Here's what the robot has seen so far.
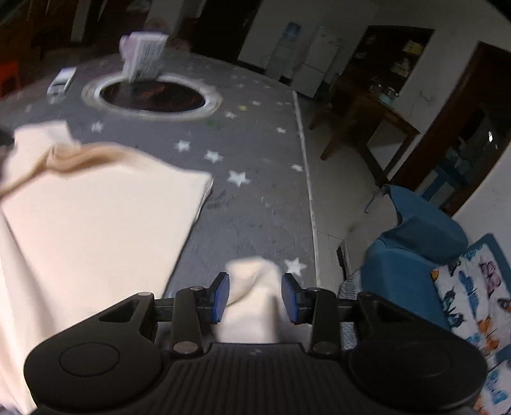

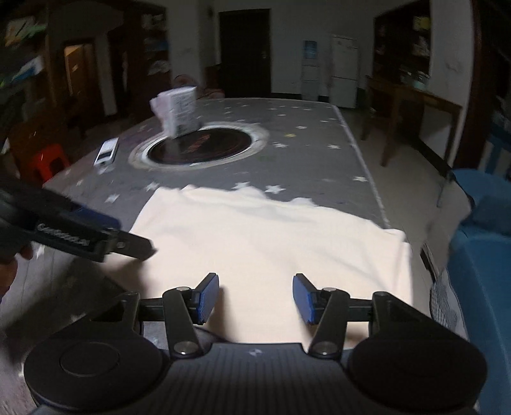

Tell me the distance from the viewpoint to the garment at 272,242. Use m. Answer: 0.21 meters
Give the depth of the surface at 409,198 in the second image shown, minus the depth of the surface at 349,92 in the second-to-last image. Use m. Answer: -0.35 meters
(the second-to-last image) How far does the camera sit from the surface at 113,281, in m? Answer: 0.15 meters
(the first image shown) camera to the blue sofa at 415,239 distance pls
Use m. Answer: 0.94 meters
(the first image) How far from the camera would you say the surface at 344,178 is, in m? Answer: 2.12 meters
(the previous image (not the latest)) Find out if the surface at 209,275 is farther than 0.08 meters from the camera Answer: yes
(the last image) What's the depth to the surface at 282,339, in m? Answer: 0.15 meters
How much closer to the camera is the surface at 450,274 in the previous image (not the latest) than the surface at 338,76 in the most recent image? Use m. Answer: 2.65 meters
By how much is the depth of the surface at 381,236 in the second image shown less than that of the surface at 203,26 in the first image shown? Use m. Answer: 3.12 meters
